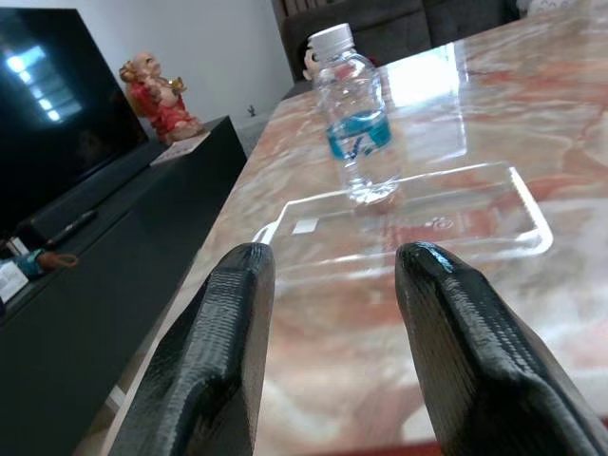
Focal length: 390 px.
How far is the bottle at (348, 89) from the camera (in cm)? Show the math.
Physical span ≈ 13.3 cm
Edge pixels: (333, 27), (377, 200)
Span in the image = √((377 - 333)² + (200 - 27)²) = 179 px
Distance from the camera = focal length · physical span / span in the image = 390 · 13.3 / 179 = 29.0 cm
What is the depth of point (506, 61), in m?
0.574
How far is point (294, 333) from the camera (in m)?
0.223
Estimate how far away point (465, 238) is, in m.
0.244
